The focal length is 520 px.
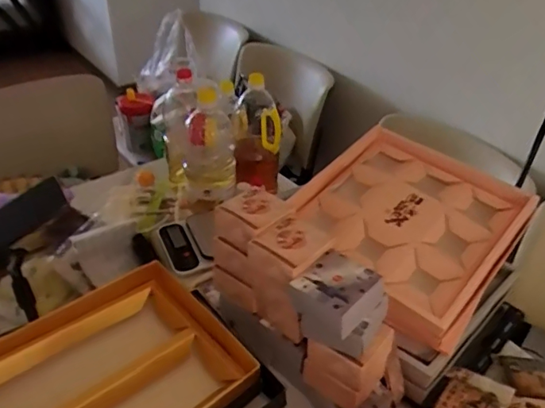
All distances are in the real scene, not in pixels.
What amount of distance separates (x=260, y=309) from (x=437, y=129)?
71.9cm

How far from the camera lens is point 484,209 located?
0.877 metres

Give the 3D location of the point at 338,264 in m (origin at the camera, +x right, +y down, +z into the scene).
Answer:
(0.086, 0.079, 0.666)

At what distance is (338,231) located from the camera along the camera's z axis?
2.795ft

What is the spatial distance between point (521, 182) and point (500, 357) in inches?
12.16

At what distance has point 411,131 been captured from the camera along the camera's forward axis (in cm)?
126.2

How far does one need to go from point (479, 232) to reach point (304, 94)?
2.357 ft

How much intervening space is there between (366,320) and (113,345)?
33.0cm

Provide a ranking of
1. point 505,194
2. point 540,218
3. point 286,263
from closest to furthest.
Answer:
point 286,263
point 505,194
point 540,218

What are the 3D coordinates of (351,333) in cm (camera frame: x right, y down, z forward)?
(9.7, 15.9, 63.3)

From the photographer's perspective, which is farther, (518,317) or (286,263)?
(518,317)

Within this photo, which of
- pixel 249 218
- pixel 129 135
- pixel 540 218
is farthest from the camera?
pixel 129 135

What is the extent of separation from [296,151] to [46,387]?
1.024 m

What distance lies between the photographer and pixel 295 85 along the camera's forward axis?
1404 mm

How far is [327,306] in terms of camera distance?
0.616m

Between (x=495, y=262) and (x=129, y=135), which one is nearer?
(x=495, y=262)

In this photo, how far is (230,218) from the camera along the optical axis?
729 millimetres

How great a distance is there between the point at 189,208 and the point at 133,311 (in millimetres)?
381

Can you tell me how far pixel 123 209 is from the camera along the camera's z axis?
1.018 metres

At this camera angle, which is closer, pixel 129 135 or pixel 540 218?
pixel 540 218

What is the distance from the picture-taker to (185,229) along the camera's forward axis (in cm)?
100.4

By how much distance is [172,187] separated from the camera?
115.8cm

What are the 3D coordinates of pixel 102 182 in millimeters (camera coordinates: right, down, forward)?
(-401, -52, 1220)
